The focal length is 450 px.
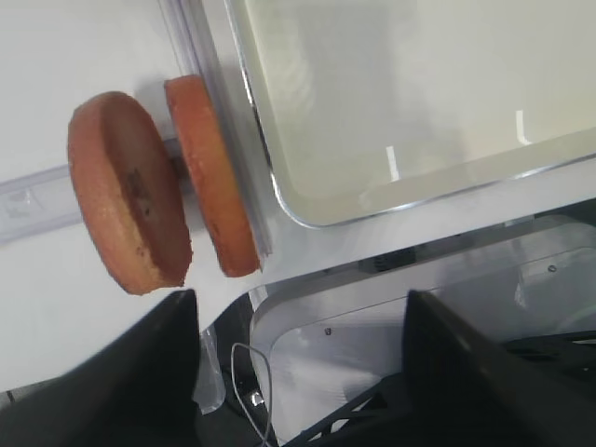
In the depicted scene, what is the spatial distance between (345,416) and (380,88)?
32.7 centimetres

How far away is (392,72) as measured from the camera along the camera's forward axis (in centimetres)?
26.6

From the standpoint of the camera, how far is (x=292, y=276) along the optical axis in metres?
0.299

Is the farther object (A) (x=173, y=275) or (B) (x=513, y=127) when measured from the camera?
(B) (x=513, y=127)

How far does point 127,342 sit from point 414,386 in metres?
0.067

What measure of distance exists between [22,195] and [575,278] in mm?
603

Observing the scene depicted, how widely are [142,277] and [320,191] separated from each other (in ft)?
0.420

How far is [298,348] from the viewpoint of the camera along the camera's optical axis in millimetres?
562

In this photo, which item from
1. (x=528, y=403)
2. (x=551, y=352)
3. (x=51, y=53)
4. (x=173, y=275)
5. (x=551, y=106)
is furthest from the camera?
(x=551, y=352)

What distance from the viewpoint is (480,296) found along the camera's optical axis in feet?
1.895

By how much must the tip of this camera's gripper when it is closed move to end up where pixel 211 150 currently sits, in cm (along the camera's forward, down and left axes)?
(5.3, -4.8, 3.4)

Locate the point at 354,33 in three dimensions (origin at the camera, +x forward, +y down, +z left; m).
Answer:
(0.258, -0.095, -0.031)

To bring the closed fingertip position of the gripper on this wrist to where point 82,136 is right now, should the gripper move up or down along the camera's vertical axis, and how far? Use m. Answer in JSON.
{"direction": "up", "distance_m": 0.053}

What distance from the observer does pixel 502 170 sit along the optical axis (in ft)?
0.898

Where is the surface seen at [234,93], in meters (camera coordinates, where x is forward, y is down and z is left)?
(0.260, -0.062, 0.037)

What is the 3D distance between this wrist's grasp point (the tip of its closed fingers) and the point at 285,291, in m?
0.483

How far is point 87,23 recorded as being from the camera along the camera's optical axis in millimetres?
245

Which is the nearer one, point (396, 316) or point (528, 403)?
point (528, 403)

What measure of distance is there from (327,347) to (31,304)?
1.192 ft

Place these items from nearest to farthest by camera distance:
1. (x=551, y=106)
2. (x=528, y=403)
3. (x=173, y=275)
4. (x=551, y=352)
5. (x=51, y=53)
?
(x=528, y=403) < (x=173, y=275) < (x=51, y=53) < (x=551, y=106) < (x=551, y=352)

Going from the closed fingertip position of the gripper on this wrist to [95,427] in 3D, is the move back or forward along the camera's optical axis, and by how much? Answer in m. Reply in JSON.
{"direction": "back", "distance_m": 0.058}

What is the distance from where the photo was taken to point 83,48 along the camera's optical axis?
0.248m

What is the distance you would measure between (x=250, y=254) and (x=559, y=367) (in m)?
0.405

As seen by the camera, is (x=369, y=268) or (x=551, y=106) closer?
(x=551, y=106)

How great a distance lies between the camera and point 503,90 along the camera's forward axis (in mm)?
275

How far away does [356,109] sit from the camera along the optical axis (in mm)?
270

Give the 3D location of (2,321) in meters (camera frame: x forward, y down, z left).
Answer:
(0.286, 0.074, 0.184)
